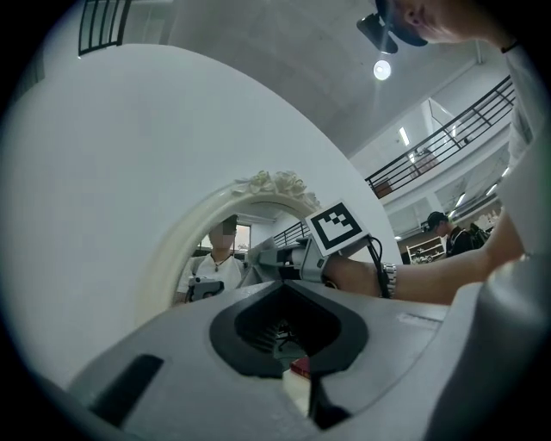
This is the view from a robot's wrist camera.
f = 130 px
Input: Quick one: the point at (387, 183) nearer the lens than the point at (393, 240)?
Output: no
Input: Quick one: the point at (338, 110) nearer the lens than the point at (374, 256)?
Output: no
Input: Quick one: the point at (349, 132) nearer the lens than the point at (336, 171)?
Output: no
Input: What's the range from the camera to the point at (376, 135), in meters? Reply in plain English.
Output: That's 3.07 m.
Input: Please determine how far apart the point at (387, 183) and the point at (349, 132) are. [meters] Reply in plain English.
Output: Best guess: 1.98 m.
